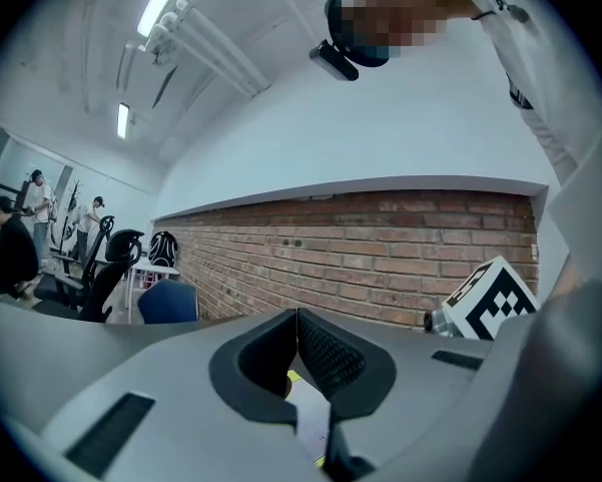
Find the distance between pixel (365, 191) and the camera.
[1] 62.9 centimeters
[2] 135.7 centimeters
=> [1] 62.9 centimeters
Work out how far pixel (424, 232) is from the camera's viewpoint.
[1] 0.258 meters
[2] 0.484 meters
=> [2] 0.484 meters
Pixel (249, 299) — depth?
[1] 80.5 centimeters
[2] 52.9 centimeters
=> [1] 80.5 centimeters
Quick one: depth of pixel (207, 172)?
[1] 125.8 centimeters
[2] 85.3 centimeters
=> [1] 125.8 centimeters
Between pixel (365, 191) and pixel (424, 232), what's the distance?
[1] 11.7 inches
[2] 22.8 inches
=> [1] 11.7 inches
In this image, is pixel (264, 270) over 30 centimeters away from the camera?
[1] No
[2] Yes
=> [2] Yes
